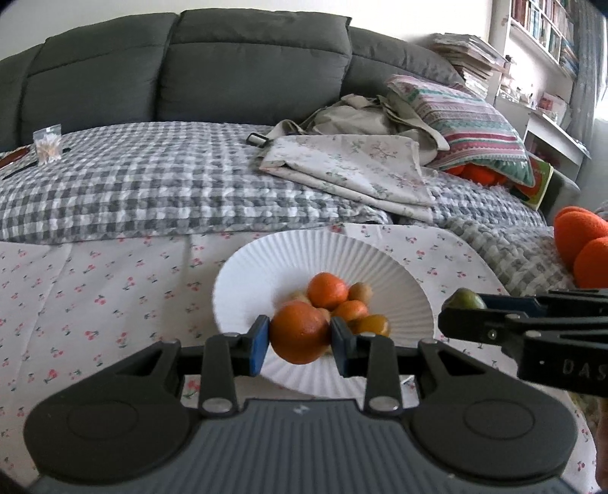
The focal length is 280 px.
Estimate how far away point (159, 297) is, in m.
0.278
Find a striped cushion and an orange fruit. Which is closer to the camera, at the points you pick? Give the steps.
Striped cushion: at (480, 136), depth ≈ 53.1 cm
Orange fruit: at (326, 292), depth ≈ 27.2 cm
Depths: 27.2 < 53.1
Answer: orange fruit
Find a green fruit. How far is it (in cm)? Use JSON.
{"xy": [463, 299], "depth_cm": 14.0}
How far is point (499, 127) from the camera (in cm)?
54.5
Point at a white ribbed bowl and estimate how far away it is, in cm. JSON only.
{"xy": [277, 265], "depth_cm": 31.1}
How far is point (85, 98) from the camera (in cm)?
59.9
